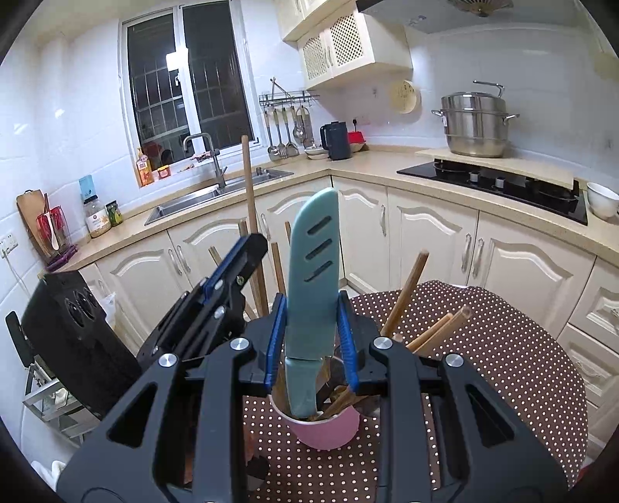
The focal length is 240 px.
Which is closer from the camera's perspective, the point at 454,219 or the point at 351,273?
the point at 454,219

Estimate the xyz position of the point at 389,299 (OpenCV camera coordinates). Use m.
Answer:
(0.142, 0.109, 0.407)

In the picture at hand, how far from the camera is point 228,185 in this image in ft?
4.274

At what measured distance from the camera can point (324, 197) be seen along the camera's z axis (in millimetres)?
91

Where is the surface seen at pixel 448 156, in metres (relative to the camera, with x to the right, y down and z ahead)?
(0.500, -0.302, 0.728)

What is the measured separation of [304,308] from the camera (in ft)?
0.341

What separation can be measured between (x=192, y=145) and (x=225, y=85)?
19.33 inches

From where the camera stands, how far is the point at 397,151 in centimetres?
143.6

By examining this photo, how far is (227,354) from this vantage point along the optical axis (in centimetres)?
6.8

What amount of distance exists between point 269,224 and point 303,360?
1.045m

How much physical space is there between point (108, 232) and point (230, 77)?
130.1 cm

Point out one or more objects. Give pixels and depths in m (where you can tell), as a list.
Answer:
- beige counter (368,159)
- white bowl (602,199)
- black kettle (337,141): 1.317 m
- black hob (495,182): 0.555 m
- brown polka-dot cloth (484,368): 0.228 m
- light blue slotted spatula (312,271): 0.098 m

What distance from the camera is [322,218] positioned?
3.64 inches

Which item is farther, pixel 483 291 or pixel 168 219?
pixel 168 219

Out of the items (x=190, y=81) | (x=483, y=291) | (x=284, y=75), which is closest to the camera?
(x=483, y=291)

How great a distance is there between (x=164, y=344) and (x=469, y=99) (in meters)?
0.964

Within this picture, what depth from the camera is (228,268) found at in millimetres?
137

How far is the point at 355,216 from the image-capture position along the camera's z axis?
115.2cm
